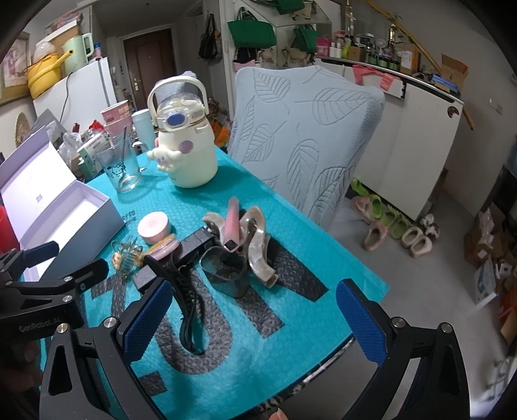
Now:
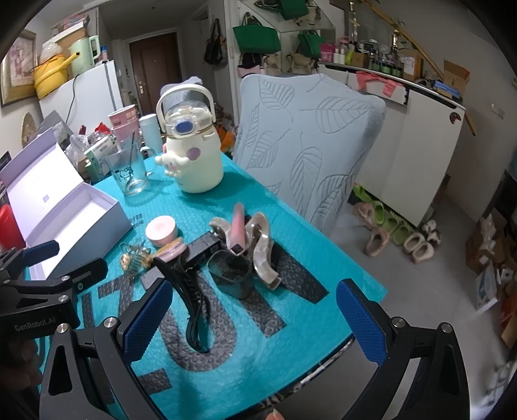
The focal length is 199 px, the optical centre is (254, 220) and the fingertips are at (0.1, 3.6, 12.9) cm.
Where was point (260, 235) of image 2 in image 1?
[256, 230]
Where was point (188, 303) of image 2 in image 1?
[181, 303]
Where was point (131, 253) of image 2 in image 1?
[123, 251]
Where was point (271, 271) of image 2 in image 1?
[267, 268]
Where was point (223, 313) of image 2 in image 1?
[218, 313]
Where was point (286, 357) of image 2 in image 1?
[285, 359]
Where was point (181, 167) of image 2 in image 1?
[173, 161]
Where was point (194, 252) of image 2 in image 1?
[186, 249]
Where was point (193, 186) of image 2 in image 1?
[187, 180]
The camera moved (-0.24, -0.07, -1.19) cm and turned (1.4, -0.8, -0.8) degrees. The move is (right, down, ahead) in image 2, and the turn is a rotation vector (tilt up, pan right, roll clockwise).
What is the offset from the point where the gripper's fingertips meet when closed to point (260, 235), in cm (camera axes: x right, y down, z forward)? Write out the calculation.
Same point in image 1: (256, 230)
Lens distortion: small
Corrected for the turn = (256, 230) rotated by (-1.4, 0.8, 0.8) degrees = (259, 235)
Disparity in x = 259 − 260 = -1 px, too small to triangulate
Depth by eye ≈ 24.3 cm
Right of the camera = (x − centre x) × depth ÷ focal length = (260 − 254) × 24.3 ÷ 199 = 0.7 cm
Down from the camera = (y − centre y) × depth ÷ focal length = (235 − 220) × 24.3 ÷ 199 = 1.8 cm
Offset = (right, down, depth) − fingertips = (0.7, 1.8, 24.3) − (0.1, 3.6, 12.9) = (0.6, -1.8, 11.4) cm
Between the fingers? no
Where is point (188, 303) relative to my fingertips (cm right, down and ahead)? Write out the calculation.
Same point in image 1: (181, 303)
Lens distortion: too large to triangulate
Depth by eye ≈ 19.4 cm
Right of the camera ≈ -7.2 cm
Down from the camera ≈ 9.0 cm
Offset = (right, down, depth) − fingertips = (-7.2, 9.0, 19.4) − (0.1, 3.6, 12.9) = (-7.3, 5.4, 6.5) cm
Between the fingers? no
